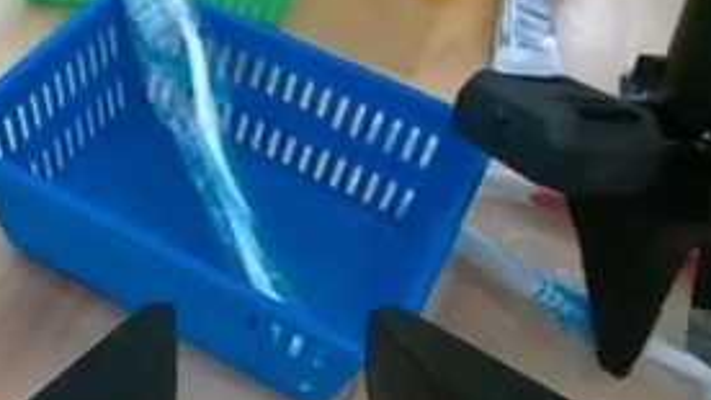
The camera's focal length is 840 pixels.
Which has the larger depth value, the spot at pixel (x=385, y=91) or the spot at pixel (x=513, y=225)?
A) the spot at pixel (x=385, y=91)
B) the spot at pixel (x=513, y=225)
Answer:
B)
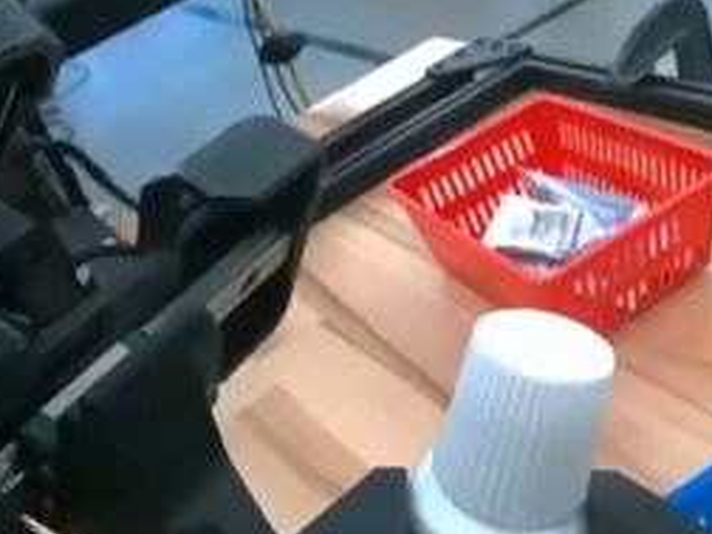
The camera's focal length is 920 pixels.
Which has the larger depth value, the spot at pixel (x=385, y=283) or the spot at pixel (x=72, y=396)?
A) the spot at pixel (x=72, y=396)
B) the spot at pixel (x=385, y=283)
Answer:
B)
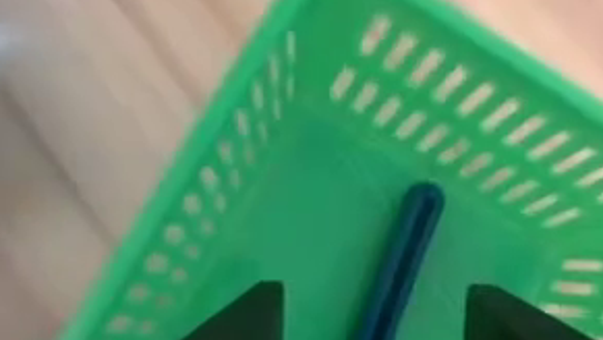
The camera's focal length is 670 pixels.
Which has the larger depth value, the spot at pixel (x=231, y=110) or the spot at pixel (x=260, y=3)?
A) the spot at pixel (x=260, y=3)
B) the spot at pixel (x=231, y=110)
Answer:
A)
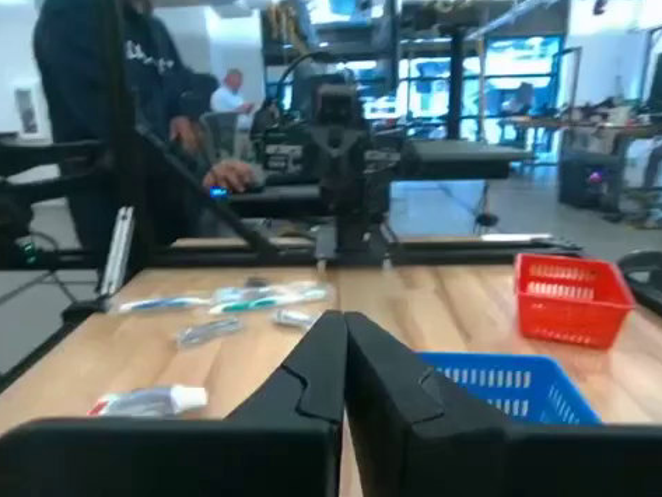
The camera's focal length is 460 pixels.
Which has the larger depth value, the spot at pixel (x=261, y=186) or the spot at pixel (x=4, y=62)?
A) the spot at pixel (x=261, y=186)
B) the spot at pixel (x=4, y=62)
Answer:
B)
